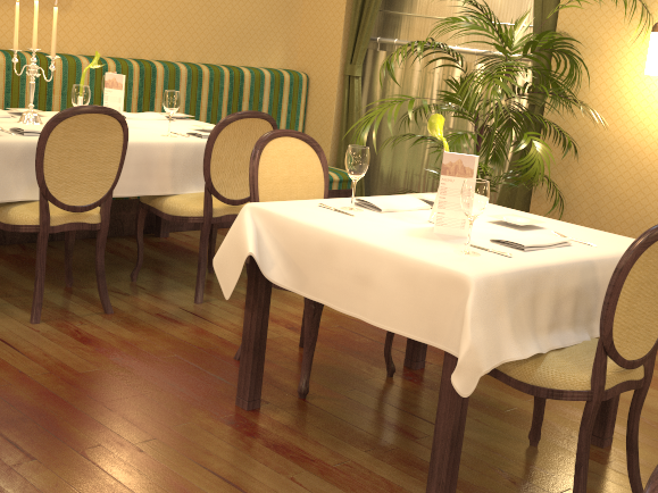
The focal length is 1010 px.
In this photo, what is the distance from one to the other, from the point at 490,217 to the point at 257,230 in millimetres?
911

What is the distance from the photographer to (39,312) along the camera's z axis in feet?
14.4

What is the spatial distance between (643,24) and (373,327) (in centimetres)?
249

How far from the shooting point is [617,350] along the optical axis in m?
2.95

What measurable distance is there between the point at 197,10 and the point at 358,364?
3.73m

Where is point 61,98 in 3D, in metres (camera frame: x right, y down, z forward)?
(-1.68, -0.94, 6.37)

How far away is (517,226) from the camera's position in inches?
143

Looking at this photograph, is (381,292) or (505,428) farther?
(505,428)

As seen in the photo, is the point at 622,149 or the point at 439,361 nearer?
the point at 439,361

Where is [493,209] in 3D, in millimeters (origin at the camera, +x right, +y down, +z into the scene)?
(650, -146, 3956)

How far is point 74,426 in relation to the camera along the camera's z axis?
3375 millimetres

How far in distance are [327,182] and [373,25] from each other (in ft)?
11.1

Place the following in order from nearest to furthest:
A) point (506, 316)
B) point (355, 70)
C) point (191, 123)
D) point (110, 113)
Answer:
1. point (506, 316)
2. point (110, 113)
3. point (191, 123)
4. point (355, 70)

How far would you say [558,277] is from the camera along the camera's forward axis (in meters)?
3.13

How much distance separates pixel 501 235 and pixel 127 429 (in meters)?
1.42

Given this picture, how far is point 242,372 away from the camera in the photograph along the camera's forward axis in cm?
366

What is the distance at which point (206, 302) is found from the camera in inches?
195

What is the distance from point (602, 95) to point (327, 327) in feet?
7.93

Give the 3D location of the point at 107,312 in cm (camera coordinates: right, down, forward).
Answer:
(-100, 30, 461)

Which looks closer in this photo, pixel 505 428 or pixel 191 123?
pixel 505 428

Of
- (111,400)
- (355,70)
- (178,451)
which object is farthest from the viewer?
(355,70)

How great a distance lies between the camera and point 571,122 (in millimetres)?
6155

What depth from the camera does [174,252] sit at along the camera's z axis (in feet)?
19.3
